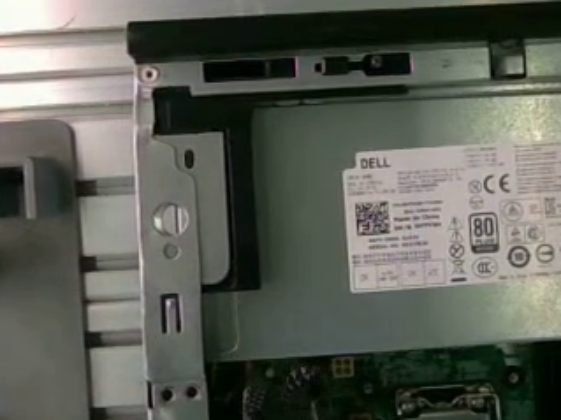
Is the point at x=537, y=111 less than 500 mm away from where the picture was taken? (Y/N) Y.
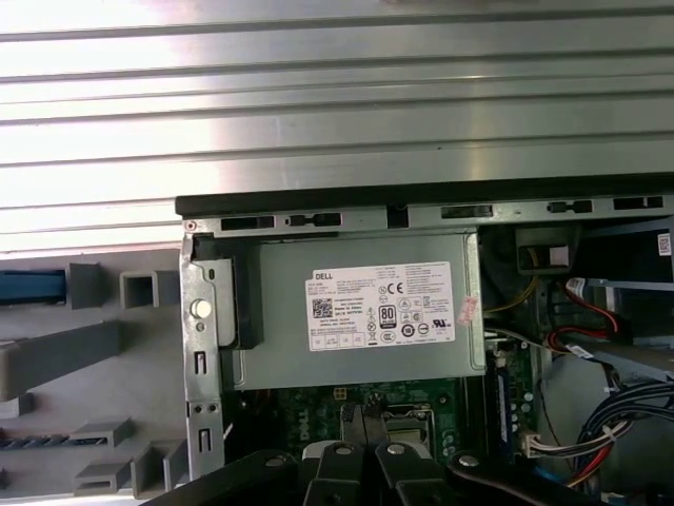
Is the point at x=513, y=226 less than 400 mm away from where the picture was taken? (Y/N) Y.
